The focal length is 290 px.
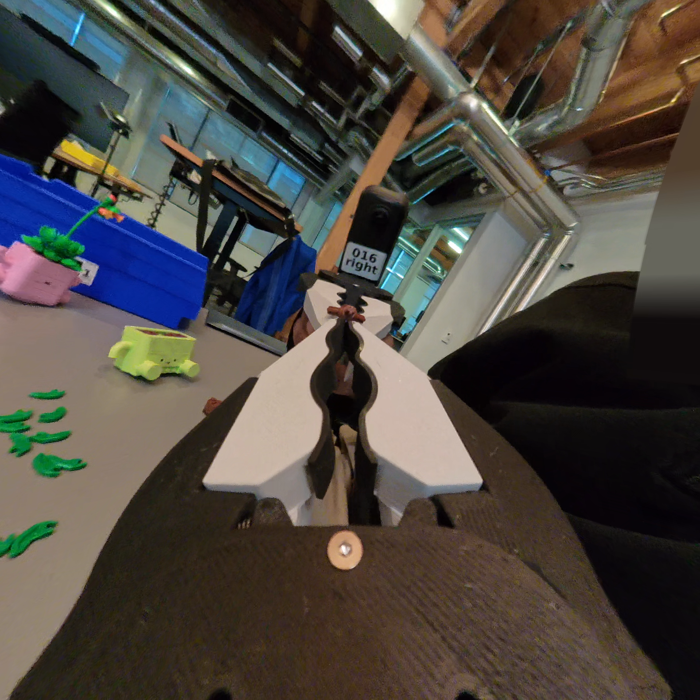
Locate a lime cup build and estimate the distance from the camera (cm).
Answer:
(155, 352), 29.3 cm

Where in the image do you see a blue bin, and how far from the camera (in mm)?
[125, 261], 390 mm

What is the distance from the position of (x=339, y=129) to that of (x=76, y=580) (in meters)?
4.903

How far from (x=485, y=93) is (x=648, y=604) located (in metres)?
3.880

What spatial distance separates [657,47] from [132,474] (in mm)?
3672

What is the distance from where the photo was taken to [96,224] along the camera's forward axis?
36.0 cm

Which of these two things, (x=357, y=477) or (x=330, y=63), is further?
(x=330, y=63)

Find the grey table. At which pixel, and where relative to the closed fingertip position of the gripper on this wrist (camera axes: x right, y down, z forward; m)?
(125, 447), offset (-0.163, 0.085, 0.060)

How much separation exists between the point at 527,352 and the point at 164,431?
1.102 feet

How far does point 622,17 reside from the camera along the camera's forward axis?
1.425 m

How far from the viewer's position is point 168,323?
0.443 meters

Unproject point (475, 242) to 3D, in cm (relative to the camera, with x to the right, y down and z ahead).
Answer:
(133.3, -113.3, 310.9)

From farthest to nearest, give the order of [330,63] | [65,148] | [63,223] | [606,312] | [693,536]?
[330,63] → [65,148] → [63,223] → [606,312] → [693,536]

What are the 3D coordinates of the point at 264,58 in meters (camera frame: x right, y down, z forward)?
(-1.066, -3.631, 3.663)

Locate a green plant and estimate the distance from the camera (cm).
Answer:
(55, 247), 30.2 cm

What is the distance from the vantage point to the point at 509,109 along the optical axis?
102.41 inches

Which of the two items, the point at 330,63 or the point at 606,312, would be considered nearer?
the point at 606,312

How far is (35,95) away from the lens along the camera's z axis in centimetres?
140.0

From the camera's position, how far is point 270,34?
3.688 metres

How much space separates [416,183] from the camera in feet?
12.992

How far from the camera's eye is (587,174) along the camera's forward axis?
269.5 centimetres
